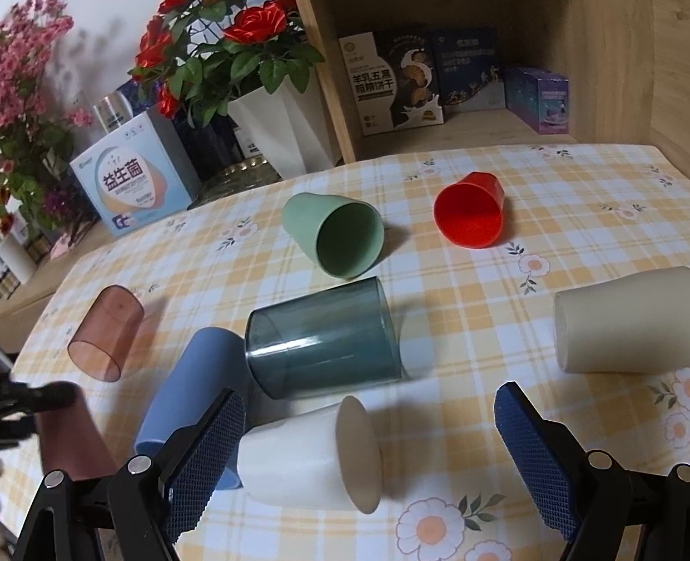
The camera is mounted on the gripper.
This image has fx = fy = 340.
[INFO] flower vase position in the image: (283, 128)
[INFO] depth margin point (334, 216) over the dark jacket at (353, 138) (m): no dark jacket in view
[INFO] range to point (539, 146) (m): 0.445
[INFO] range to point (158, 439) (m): 0.157
